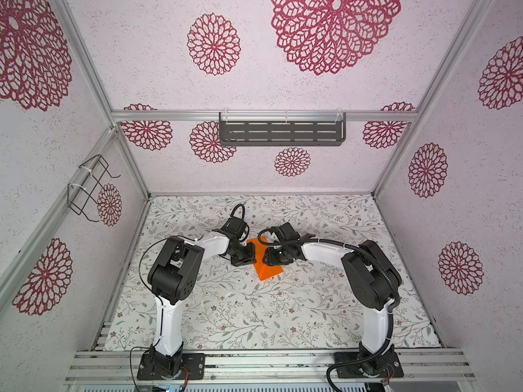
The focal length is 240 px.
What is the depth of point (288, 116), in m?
0.945
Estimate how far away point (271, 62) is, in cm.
81.8
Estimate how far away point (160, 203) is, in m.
1.207
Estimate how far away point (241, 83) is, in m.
0.870
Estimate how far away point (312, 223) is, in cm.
111.8
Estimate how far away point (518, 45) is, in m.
0.618
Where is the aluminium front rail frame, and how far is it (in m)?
(108, 366), 0.770 m
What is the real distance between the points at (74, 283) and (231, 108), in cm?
81.6
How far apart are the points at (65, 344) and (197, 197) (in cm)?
74.8
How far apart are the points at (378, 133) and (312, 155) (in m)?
0.279
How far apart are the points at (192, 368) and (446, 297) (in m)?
0.890
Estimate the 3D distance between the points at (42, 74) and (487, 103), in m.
1.240
